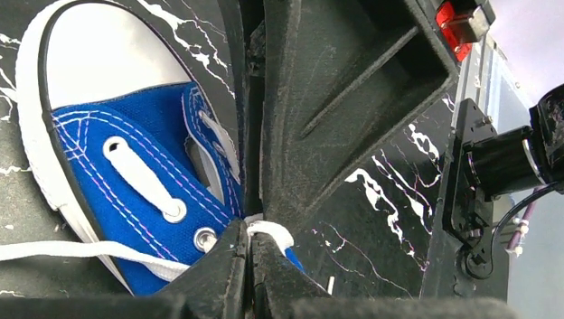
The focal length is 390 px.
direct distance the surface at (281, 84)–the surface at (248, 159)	3.2 cm.
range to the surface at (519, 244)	46.2 cm.
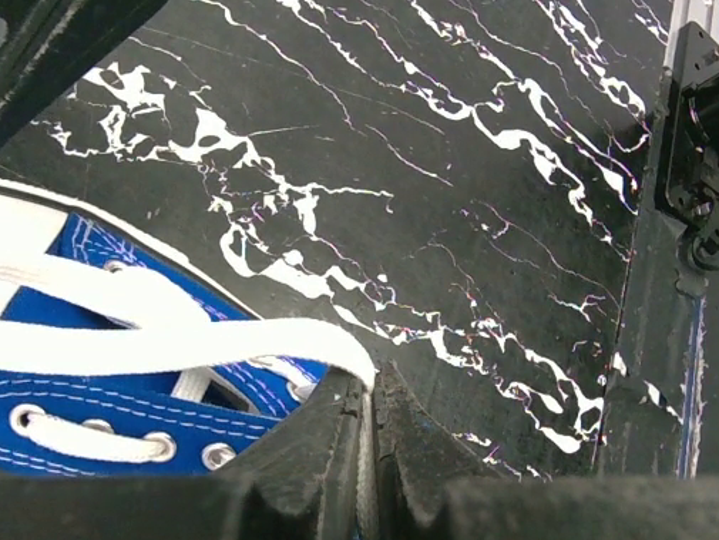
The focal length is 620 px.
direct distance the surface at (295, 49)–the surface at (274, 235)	9.8 cm.
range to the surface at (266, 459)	8.6 cm.
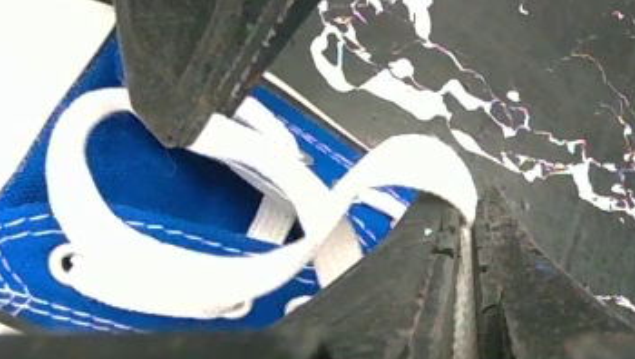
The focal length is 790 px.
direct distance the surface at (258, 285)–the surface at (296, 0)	6.1 cm.
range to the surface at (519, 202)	26.4 cm.
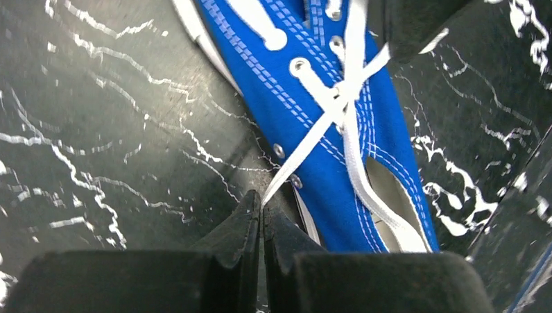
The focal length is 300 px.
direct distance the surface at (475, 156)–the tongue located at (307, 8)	17.0 cm.
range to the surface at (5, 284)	3.0 cm.
